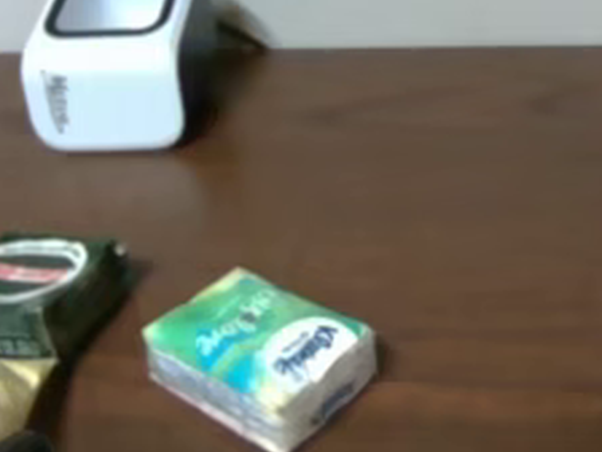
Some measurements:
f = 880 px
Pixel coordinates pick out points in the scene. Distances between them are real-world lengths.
- Any idea how far the spot at x=382, y=152 is from the spot at x=232, y=259?
- About 4.6 inches
- How much distance separates the camera from the spot at x=337, y=216?
- About 17.6 inches
- So how far is the spot at x=229, y=410 from the spot at x=560, y=399?
- About 4.8 inches
